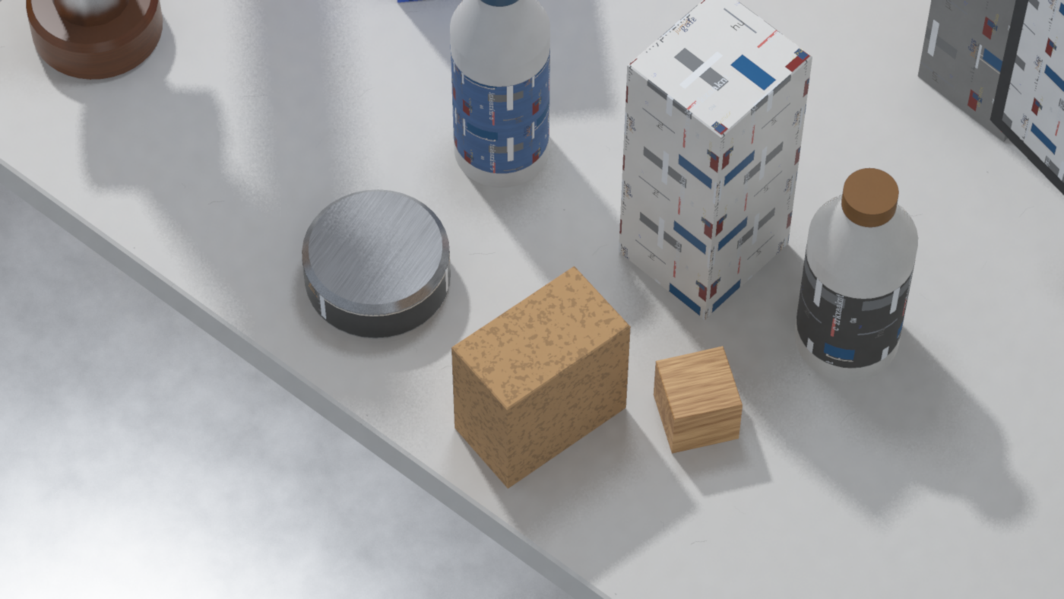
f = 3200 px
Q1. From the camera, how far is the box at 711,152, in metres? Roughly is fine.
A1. 1.7

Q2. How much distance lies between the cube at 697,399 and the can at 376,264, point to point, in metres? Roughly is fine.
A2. 0.2

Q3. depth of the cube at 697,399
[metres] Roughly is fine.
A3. 1.8

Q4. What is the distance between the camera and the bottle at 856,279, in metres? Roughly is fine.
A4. 1.7

